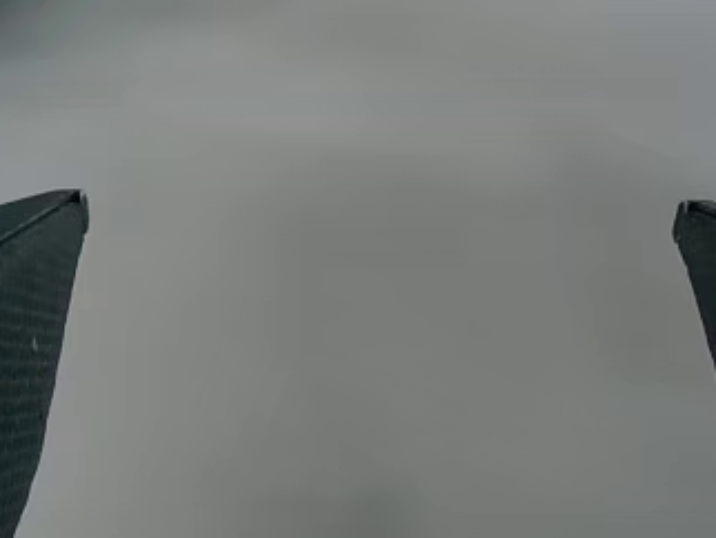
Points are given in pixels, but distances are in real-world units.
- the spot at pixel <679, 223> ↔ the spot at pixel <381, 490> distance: 2 in
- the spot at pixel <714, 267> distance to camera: 4 in
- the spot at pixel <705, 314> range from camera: 4 in
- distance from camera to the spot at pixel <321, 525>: 5 in
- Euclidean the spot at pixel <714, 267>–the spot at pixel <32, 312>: 3 in
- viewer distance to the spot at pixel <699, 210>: 4 in
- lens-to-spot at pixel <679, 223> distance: 4 in
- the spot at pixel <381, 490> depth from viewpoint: 5 in
